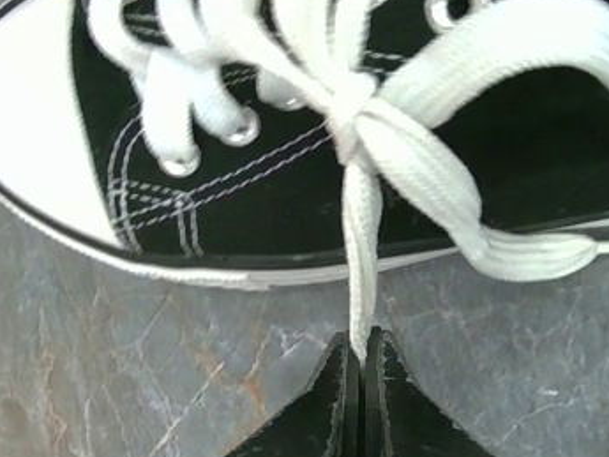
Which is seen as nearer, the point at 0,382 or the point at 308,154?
the point at 308,154

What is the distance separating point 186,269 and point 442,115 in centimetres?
8.8

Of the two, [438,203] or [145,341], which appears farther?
[145,341]

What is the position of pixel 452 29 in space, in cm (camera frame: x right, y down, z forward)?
(2.4, -3.2, 11.0)

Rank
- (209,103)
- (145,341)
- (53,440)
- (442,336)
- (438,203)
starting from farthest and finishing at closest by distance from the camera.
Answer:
(53,440) → (145,341) → (442,336) → (209,103) → (438,203)

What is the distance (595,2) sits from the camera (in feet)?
0.340

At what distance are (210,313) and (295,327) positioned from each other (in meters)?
0.030

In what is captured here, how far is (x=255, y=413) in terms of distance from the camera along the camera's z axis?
0.209 m

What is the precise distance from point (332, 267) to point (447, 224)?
0.154 ft

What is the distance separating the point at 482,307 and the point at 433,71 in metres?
0.079

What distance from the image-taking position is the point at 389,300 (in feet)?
0.609

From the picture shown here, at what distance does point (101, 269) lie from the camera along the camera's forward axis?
0.234 metres

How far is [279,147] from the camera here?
6.20 inches

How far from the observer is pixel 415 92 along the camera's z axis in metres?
0.116

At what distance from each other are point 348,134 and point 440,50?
2.1cm

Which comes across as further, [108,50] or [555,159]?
[108,50]

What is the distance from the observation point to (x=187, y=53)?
14.4cm

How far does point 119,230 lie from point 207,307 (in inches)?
1.79

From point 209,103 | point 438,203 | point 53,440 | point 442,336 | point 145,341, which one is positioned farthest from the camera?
point 53,440

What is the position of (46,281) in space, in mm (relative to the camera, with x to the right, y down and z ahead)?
(-88, 18, 247)

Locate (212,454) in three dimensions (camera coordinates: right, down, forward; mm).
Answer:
(-28, 71, 217)

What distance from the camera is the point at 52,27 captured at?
17.5cm

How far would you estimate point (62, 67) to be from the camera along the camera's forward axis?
17.2cm
